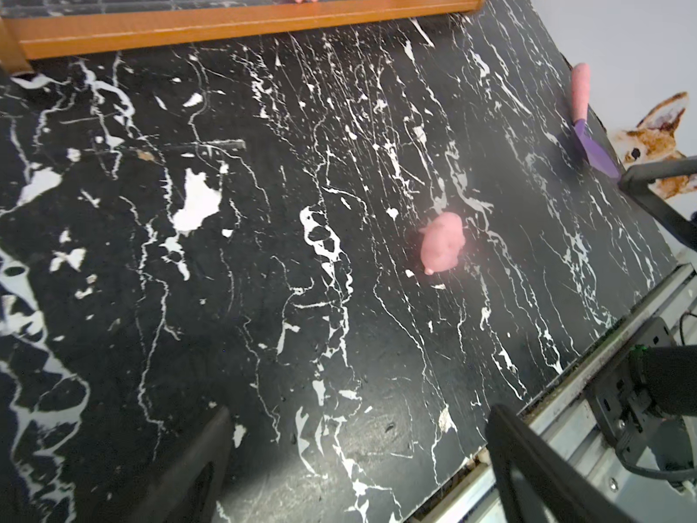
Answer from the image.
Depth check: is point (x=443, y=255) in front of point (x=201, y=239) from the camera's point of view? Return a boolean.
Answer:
False
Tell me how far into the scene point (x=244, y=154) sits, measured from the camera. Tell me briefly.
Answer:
Somewhere near 213 mm.
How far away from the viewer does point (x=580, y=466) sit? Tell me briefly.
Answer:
I'd say 252 mm.
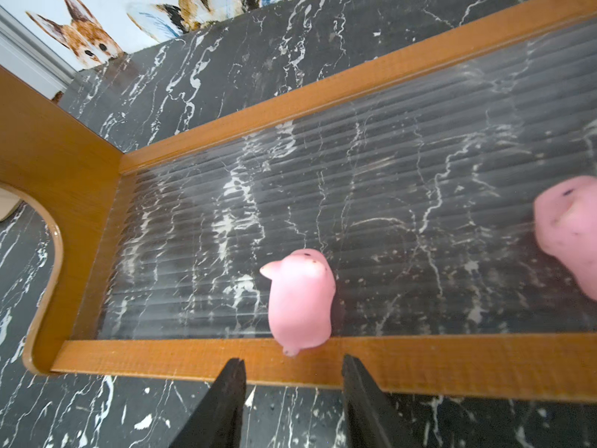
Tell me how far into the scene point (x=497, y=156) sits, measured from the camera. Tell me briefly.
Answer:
Somewhere near 143 mm.
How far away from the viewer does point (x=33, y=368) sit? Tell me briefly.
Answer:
I'd say 167 mm.
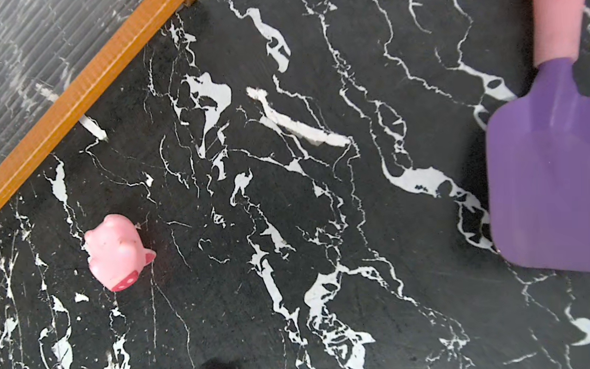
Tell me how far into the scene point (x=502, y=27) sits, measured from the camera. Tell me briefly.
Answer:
Somewhere near 233 mm.
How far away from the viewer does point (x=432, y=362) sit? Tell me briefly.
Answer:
I'd say 194 mm.
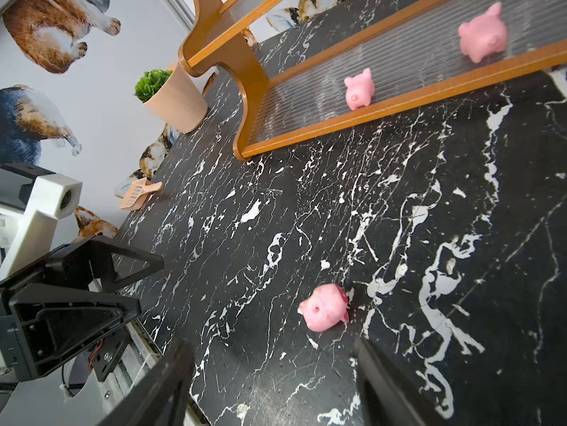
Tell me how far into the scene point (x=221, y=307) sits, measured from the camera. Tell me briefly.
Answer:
Somewhere near 304 mm.
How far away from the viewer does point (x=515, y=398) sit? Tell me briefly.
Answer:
I'd say 147 mm.
